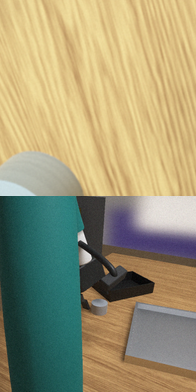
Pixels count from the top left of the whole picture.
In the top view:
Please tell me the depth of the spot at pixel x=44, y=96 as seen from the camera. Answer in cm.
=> roughly 17.5 cm
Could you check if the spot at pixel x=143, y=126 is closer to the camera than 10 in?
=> yes
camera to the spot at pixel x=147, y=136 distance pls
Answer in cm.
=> roughly 16.5 cm
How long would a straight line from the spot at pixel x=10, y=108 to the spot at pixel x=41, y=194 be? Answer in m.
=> roughly 0.047 m
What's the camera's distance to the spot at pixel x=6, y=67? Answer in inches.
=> roughly 7.0 in
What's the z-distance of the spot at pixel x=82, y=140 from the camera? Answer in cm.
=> roughly 17.6 cm
